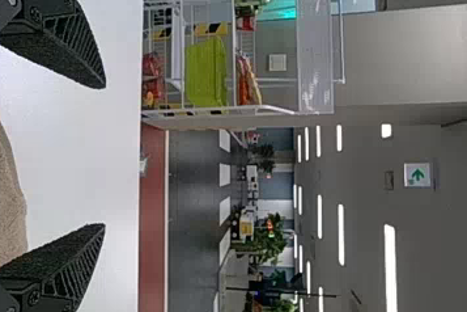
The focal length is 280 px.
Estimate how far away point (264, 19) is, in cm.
215.8
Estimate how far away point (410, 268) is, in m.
3.241
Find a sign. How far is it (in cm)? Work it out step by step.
Pixel: (416, 169)
Edges: (417, 163), (417, 186)
Apparent span = 186 - 163 = 23 px
Physical span ~ 22.9 cm
Distance = focal length * physical span / apparent span = 280 * 22.9 / 23 = 278.8 cm
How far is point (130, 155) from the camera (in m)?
0.561
